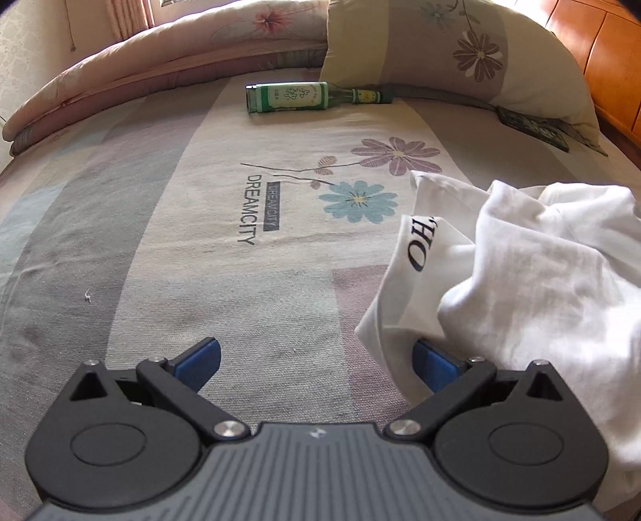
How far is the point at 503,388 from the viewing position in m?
0.080

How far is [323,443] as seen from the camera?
57mm

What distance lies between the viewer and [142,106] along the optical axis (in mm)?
545

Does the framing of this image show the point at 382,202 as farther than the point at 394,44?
No

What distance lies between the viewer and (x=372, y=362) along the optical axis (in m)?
0.177

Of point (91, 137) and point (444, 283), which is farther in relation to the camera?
point (91, 137)

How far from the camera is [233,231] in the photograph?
0.254 m

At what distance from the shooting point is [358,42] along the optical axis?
40.6cm

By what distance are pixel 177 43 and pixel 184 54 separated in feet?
0.132

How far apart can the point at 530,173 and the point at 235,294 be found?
0.397m

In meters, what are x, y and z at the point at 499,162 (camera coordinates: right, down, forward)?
(0.247, -0.148, 0.332)

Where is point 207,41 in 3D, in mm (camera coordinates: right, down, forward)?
(-259, -543, 516)

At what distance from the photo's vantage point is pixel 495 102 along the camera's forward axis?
1.455 ft

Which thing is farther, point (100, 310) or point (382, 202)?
point (382, 202)

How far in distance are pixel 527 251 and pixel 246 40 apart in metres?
0.721

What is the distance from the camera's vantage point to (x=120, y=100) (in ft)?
1.974

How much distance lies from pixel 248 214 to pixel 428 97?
430mm

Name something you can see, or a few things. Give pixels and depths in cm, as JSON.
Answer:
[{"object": "folded pink quilt", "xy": [119, 80], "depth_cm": 56.2}]
